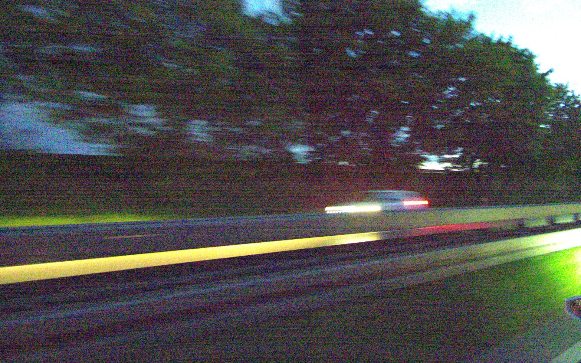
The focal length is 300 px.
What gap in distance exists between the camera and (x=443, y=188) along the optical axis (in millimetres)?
28856

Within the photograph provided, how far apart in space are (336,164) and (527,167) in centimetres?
3077

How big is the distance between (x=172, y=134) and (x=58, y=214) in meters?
5.89

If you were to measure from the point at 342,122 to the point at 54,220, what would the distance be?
18.4 m

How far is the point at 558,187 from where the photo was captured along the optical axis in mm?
38673

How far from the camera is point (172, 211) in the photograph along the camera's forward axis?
14603mm

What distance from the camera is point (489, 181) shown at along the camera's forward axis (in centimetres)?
3100

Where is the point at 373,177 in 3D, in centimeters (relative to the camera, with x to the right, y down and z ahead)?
(697, -55, 2574)

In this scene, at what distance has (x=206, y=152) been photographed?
632 inches

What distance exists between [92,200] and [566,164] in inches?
1995

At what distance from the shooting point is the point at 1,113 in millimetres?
13410

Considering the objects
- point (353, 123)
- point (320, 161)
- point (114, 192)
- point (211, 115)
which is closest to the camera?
point (114, 192)

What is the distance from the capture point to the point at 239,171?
17.5 metres

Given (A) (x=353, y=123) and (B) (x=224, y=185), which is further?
(A) (x=353, y=123)

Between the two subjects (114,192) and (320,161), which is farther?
(320,161)

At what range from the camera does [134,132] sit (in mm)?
15179

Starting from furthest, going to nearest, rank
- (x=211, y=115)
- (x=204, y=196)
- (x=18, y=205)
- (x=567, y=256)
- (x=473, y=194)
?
1. (x=473, y=194)
2. (x=211, y=115)
3. (x=204, y=196)
4. (x=18, y=205)
5. (x=567, y=256)

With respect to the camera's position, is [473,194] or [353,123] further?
[473,194]

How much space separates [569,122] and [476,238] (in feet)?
153

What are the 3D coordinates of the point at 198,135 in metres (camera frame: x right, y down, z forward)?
(-4.88, -2.43, 15.42)

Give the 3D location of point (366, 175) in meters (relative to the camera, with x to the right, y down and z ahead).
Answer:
(5.61, -0.60, 22.68)

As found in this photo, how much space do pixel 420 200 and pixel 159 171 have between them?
1244cm

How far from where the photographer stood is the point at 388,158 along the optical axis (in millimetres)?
23731
